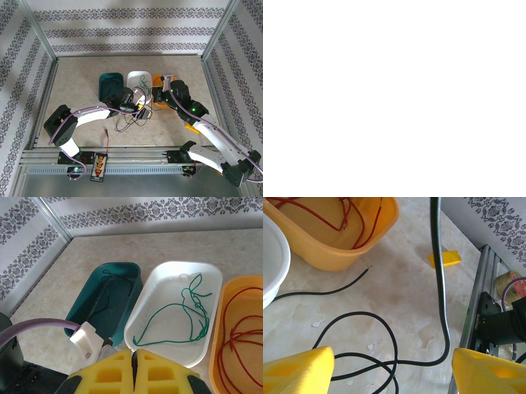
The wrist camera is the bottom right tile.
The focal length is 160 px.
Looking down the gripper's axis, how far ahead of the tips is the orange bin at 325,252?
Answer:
About 0.091m, forward only.
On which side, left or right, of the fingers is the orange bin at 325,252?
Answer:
left
